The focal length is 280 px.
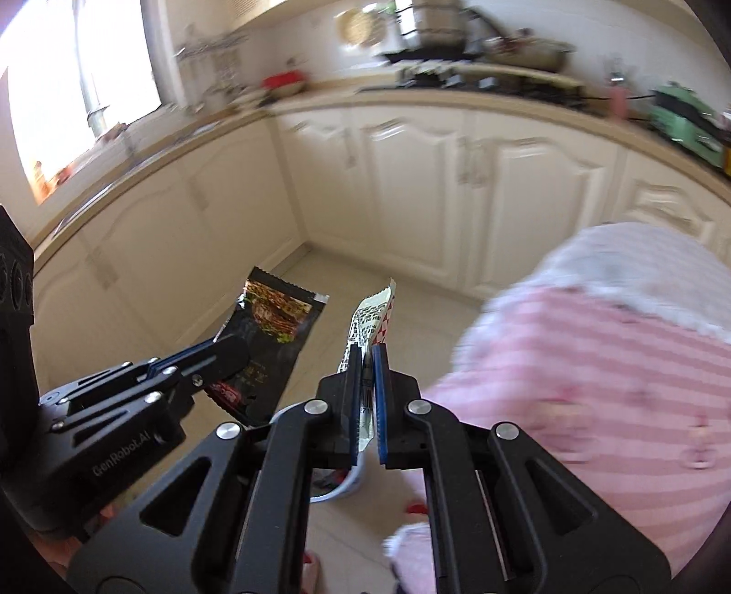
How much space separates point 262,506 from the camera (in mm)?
43

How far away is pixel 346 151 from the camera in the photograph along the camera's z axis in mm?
912

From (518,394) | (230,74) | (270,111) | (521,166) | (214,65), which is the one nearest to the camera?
(518,394)

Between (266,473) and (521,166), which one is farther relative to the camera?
(521,166)

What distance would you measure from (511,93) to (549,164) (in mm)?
226

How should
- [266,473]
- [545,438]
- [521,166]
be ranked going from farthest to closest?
1. [521,166]
2. [545,438]
3. [266,473]

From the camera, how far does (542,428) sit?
12.5 cm

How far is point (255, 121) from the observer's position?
3.085 ft

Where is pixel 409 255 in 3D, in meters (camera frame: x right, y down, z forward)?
(0.161, -0.102, 1.071)

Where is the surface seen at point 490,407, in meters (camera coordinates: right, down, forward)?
(0.078, 0.079, 0.153)

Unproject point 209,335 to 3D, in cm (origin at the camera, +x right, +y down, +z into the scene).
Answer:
(-69.0, 23.2, 108.6)

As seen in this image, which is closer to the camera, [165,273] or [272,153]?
[165,273]

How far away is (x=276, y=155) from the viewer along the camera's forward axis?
3.590ft

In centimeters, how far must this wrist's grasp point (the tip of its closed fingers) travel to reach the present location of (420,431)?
5.8

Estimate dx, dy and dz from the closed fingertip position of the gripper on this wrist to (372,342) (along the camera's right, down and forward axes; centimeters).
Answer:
(0.1, -0.8, 0.2)

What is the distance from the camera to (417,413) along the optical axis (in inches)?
3.04

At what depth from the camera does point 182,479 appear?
0.04m

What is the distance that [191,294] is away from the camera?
964 mm

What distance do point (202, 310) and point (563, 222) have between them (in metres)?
1.31

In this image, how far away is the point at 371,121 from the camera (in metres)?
0.77

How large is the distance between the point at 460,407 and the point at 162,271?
1046mm

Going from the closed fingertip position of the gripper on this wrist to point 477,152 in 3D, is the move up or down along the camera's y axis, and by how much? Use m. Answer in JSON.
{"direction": "up", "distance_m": 0.381}

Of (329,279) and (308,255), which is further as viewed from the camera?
(308,255)

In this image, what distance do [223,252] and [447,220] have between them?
86.5 centimetres

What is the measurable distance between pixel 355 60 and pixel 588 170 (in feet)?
4.14

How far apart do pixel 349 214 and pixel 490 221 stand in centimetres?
56.7

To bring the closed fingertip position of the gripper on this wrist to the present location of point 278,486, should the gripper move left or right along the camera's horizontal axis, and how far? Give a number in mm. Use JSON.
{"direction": "left", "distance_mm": 21}
